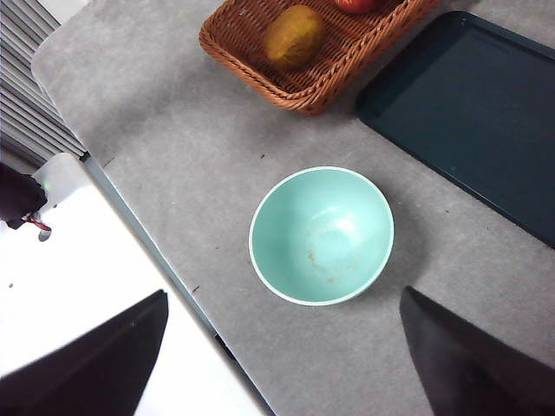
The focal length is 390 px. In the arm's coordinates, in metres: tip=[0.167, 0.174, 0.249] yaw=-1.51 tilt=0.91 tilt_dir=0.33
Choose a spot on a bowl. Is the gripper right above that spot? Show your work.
Bowl: at (321, 236)
Going straight down, the gripper lands at: (377, 372)
Gap right in the image ≈ -0.038 m
Gap up in the image ≈ 0.119 m
Image right, in the arm's axes = (cos(yaw), sin(yaw)) = (cos(-1.51), sin(-1.51)) = (0.061, -0.998)
Image up, in the arm's axes = (-sin(yaw), cos(yaw)) = (0.998, 0.061)
Move = gap right × image right + gap up × image up = -0.038 × (0.061, -0.998) + 0.119 × (0.998, 0.061) = (0.116, 0.045) m
New position = tip + move = (0.167, 0.174) + (0.116, 0.045) = (0.283, 0.219) m
Distance to move = √(0.116² + 0.045²) = 0.124 m
Lined up (within 0.02 m)? 0.124 ≥ 0.02, so no
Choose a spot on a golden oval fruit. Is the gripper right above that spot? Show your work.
Golden oval fruit: at (295, 36)
Going straight down, the gripper lands at: (377, 372)
Gap right in the image ≈ -0.042 m
Gap up in the image ≈ 0.321 m
Image right, in the arm's axes = (cos(yaw), sin(yaw)) = (cos(-1.51), sin(-1.51)) = (0.061, -0.998)
Image up, in the arm's axes = (-sin(yaw), cos(yaw)) = (0.998, 0.061)
Move = gap right × image right + gap up × image up = -0.042 × (0.061, -0.998) + 0.321 × (0.998, 0.061) = (0.318, 0.061) m
New position = tip + move = (0.167, 0.174) + (0.318, 0.061) = (0.485, 0.235) m
Distance to move = √(0.318² + 0.061²) = 0.324 m
Lined up (within 0.02 m)? 0.324 ≥ 0.02, so no
